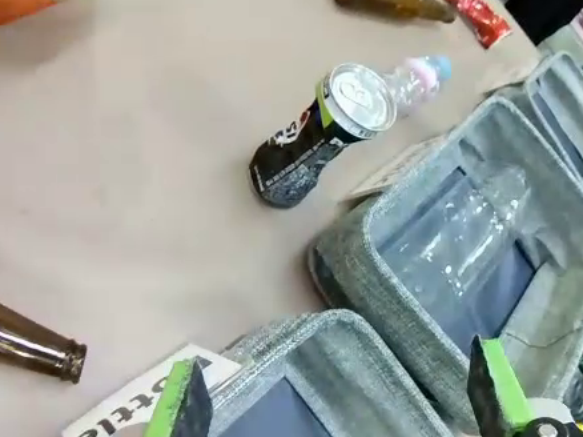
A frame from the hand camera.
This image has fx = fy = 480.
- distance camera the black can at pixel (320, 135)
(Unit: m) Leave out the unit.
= 0.327
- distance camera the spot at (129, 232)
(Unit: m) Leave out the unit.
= 0.337
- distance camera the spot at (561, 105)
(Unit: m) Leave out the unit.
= 0.713
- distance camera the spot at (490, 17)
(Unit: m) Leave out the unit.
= 0.668
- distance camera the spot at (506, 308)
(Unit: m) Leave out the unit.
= 0.480
